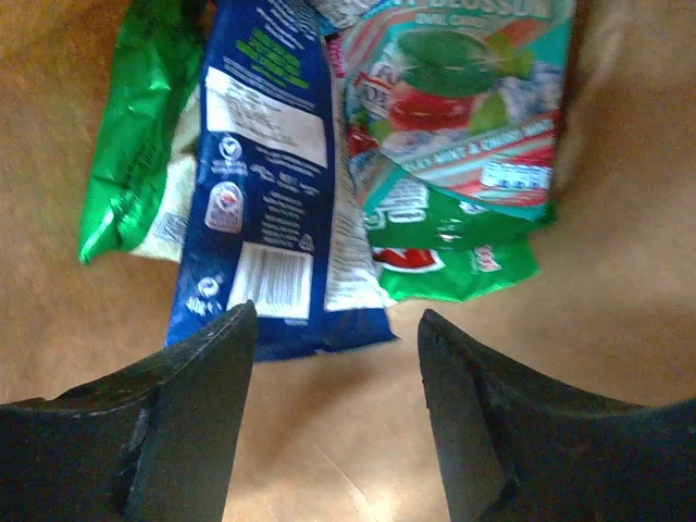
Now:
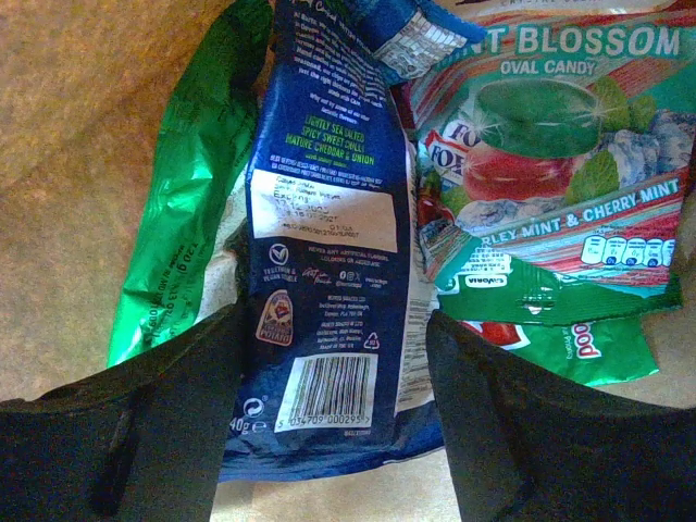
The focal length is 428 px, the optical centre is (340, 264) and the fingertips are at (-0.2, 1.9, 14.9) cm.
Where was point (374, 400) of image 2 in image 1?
[309, 296]
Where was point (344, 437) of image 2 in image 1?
[285, 326]
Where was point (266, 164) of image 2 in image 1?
[220, 64]
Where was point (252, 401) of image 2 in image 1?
[207, 281]
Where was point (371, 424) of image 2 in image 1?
[307, 317]
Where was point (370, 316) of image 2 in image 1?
[305, 219]
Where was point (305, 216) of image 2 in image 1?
[252, 120]
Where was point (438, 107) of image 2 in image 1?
[366, 52]
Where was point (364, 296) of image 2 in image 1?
[301, 201]
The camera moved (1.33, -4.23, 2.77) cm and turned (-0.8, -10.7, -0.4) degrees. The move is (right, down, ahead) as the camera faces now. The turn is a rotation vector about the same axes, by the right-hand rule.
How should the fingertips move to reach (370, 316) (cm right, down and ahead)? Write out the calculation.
Same point in image 1: (305, 219)
Lens distortion: small
With the camera's turn undone = (305, 219) rotated by (0.8, 10.7, 0.4) degrees = (386, 213)
Shift in y = 213 - 316 = -103 px
Pixels from centre = 213 - 264 = -51 px
Depth = (focal length * move down - pixels from centre * move ahead) / shift = (428 * (-4.23) - (-51) * 2.77) / (-103) = (-1810.44 - (-141.27)) / (-103) = -1669.17 / (-103) = 16.2 cm
Right of the camera = (x - centre x) * depth / focal length = (370 - 340) * 16.2 / 428 = 1.1 cm
Down from the camera = (y - centre y) * depth / focal length = (316 - 264) * 16.2 / 428 = 2.0 cm
From the fingertips = (right, down, depth) - fingertips = (1.1, 2.0, 16.2) - (-0.2, 1.9, 14.9) = (1.3, 0.1, 1.3) cm
Between the fingers? maybe
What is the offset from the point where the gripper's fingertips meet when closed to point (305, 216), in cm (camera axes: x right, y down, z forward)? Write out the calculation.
Same point in image 1: (252, 120)
Lens distortion: small
With the camera's turn undone = (252, 120) rotated by (0.8, 10.7, 0.4) degrees = (334, 116)
Shift in y = 116 - 216 = -100 px
Pixels from centre = 116 - 264 = -148 px
Depth = (focal length * move down - pixels from centre * move ahead) / shift = (428 * (-4.23) - (-148) * 2.77) / (-100) = (-1810.44 - (-409.96)) / (-100) = -1400.48 / (-100) = 14.0 cm
Right of the camera = (x - centre x) * depth / focal length = (305 - 340) * 14.0 / 428 = -1.1 cm
Down from the camera = (y - centre y) * depth / focal length = (216 - 264) * 14.0 / 428 = -1.6 cm
From the fingertips = (right, down, depth) - fingertips = (-1.1, -1.6, 14.0) - (-0.2, 1.9, 14.9) = (-0.9, -3.5, -0.9) cm
Between the fingers? no
